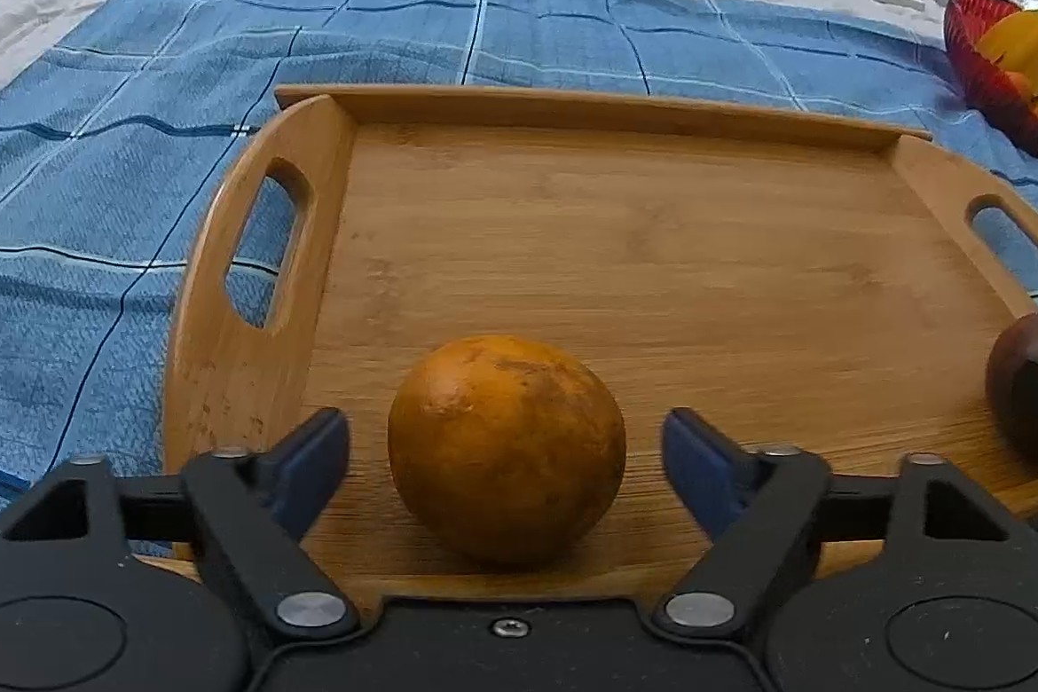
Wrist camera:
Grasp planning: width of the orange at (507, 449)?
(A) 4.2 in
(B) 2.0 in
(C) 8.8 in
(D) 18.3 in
B
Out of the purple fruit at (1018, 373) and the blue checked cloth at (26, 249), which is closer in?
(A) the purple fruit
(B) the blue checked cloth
A
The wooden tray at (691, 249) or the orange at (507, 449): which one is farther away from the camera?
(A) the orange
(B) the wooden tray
B
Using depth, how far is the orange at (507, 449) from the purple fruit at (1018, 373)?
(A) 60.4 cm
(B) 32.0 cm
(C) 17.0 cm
C
